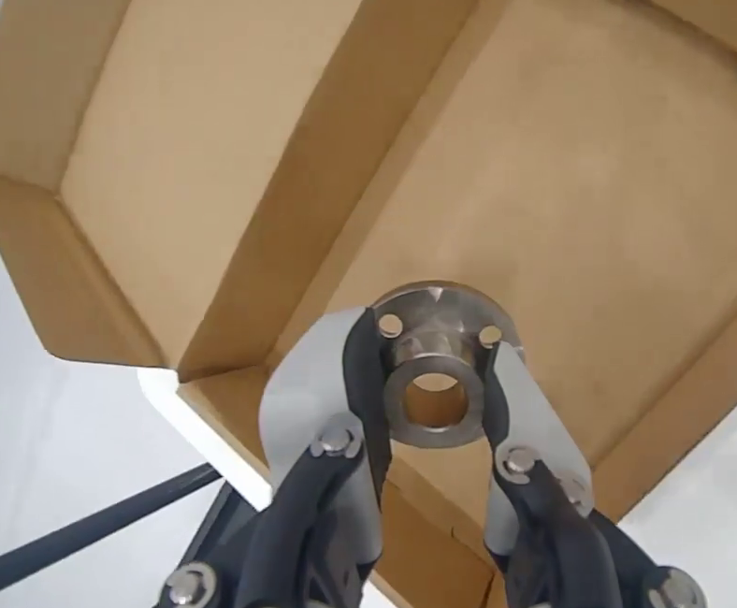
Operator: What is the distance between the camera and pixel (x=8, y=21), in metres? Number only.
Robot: 0.282
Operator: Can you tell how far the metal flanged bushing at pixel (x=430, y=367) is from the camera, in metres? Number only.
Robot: 0.126
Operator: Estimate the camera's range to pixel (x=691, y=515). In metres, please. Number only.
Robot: 0.203
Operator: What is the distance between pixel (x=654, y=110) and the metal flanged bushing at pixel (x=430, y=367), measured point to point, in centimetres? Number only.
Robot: 18.2
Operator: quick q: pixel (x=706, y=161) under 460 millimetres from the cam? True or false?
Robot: true
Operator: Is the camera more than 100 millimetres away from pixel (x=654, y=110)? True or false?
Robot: true
